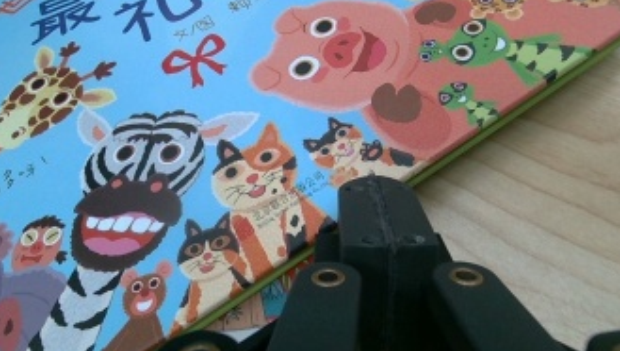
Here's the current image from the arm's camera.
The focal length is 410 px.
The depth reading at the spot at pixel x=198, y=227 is 111mm.
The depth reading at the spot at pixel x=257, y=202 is 111mm.
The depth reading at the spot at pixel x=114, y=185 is 125mm.
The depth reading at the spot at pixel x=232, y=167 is 119mm.
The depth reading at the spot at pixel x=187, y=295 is 103mm.
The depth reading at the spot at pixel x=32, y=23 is 176mm.
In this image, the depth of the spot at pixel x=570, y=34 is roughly 114mm.
